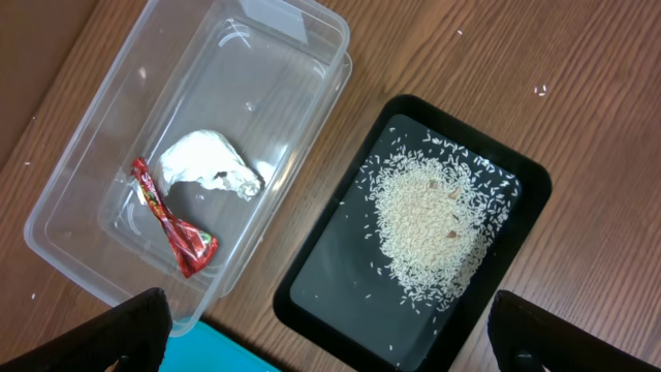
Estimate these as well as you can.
Input: What distance along the pointing axis separates the jaws from the red wrapper (cm)? Number only.
Output: 23.9
Input: Give the distance from the end effector fingertips to the black tray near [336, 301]. Use cm. Number only.
Output: 30.1
